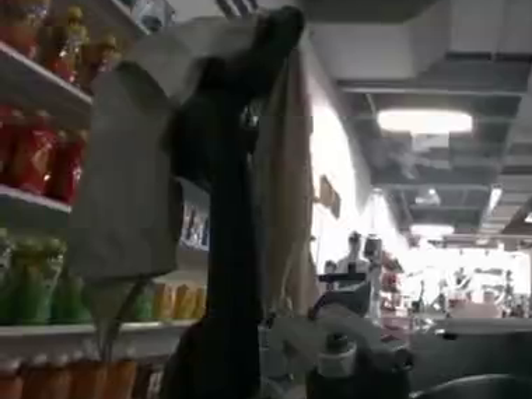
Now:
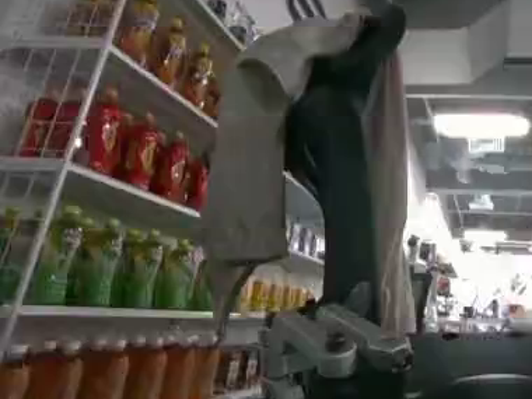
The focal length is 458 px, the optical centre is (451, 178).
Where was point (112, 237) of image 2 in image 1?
[2, 249]
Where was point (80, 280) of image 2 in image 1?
out of view
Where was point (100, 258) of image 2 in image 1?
out of view
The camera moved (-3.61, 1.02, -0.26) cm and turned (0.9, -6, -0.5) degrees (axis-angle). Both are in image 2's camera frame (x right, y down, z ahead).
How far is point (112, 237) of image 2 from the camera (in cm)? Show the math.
Same point in image 1: (2, 249)
Lens distortion: too large to triangulate
Depth by eye ≈ 57.5 cm
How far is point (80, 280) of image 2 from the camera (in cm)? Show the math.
Same point in image 1: out of view, so can't triangulate
Depth by eye ≈ 54.6 cm
